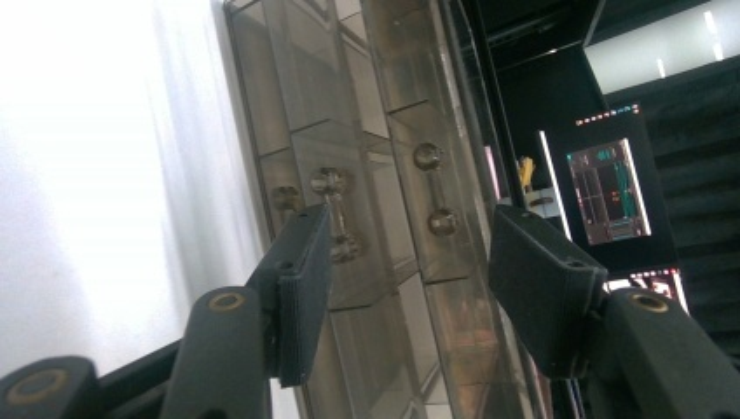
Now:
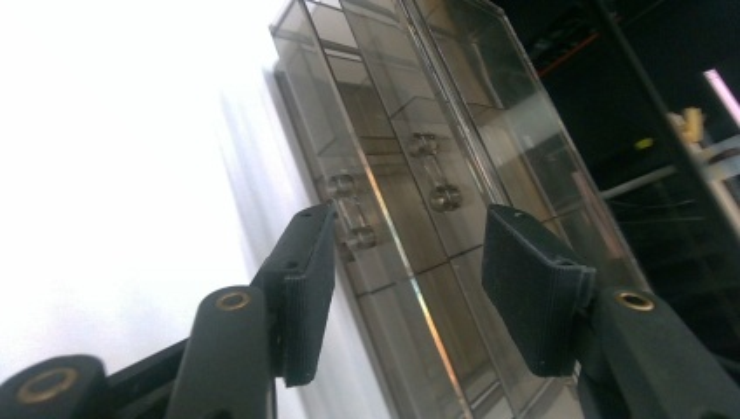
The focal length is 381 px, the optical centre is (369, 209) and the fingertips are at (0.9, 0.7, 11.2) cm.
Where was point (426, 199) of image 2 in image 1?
[418, 216]
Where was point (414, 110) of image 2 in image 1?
[418, 114]
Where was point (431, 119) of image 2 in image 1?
[433, 128]
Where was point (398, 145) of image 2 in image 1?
[390, 147]
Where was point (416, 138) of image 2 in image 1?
[428, 150]
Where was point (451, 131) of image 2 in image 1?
[451, 147]
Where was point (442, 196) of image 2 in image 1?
[443, 218]
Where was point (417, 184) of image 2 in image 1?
[410, 196]
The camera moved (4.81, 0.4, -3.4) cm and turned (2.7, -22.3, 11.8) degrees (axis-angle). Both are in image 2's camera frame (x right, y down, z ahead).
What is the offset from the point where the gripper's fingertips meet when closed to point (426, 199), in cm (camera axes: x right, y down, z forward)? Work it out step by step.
Match in image 1: (418, 216)
Lens distortion: small
With the camera's turn undone = (418, 216) rotated by (-2.7, 22.3, -11.8) degrees = (587, 208)
Shift in x = 587 - 426 = 161 px
Pixels from centre = 587 - 369 = 218 px
Depth = (focal length * move right - pixels from centre * move ahead) / shift = (381 * 4.81 - 218 * (-3.4)) / 161 = (1832.61 - (-741.2)) / 161 = 2573.81 / 161 = 16.0 cm
Right of the camera = (x - centre x) * depth / focal length = (426 - 369) * 16.0 / 381 = 2.4 cm
Down from the camera = (y - centre y) * depth / focal length = (199 - 209) * 16.0 / 381 = -0.4 cm
Offset = (right, down, depth) - fingertips = (2.4, -0.4, 16.0) - (0.9, 0.7, 11.2) = (1.5, -1.1, 4.8) cm
Between the fingers? no
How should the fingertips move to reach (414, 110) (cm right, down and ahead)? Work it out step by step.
Match in image 1: (418, 114)
Lens distortion: small
With the camera's turn undone = (418, 114) rotated by (-2.7, 22.3, -11.8) degrees = (560, 97)
Shift in x = 560 - 414 = 146 px
Pixels from centre = 560 - 369 = 191 px
Depth = (focal length * move right - pixels from centre * move ahead) / shift = (381 * 4.81 - 191 * (-3.4)) / 146 = (1832.61 - (-649.4)) / 146 = 2482.01 / 146 = 17.0 cm
Right of the camera = (x - centre x) * depth / focal length = (414 - 369) * 17.0 / 381 = 2.0 cm
Down from the camera = (y - centre y) * depth / focal length = (110 - 209) * 17.0 / 381 = -4.4 cm
Offset = (right, down, depth) - fingertips = (2.0, -4.4, 17.0) - (0.9, 0.7, 11.2) = (1.1, -5.1, 5.8) cm
Between the fingers? no
